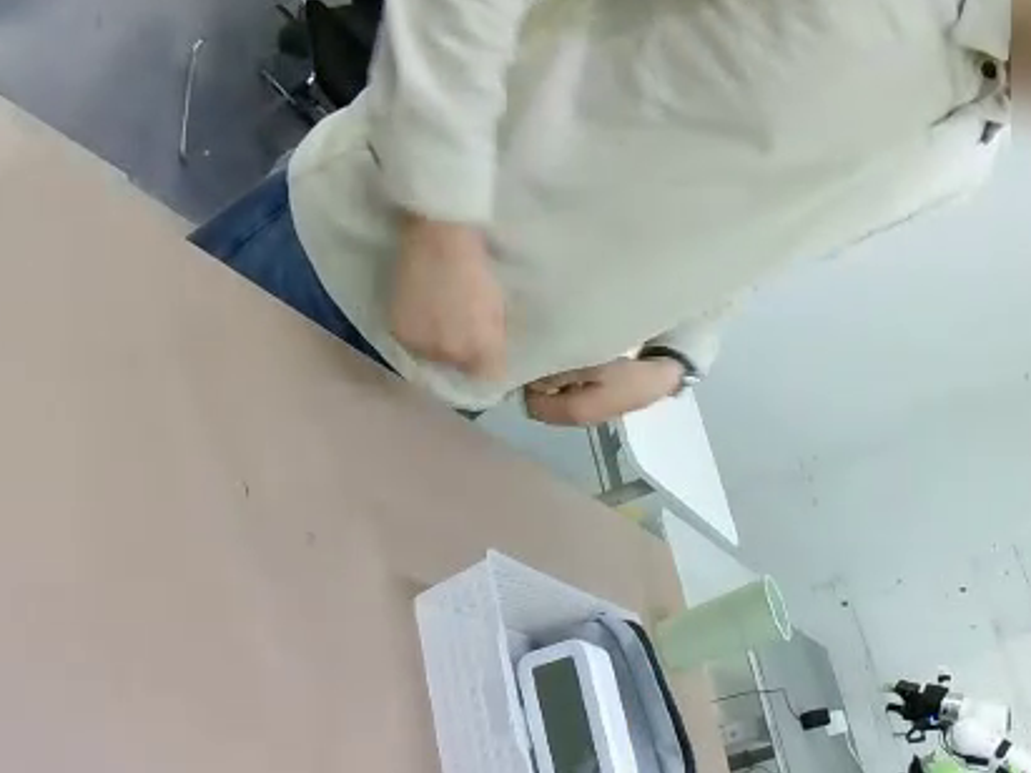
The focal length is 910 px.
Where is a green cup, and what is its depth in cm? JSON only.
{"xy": [741, 621], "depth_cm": 109.6}
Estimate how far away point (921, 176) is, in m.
0.71
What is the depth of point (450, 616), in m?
0.64
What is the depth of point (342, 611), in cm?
58.3
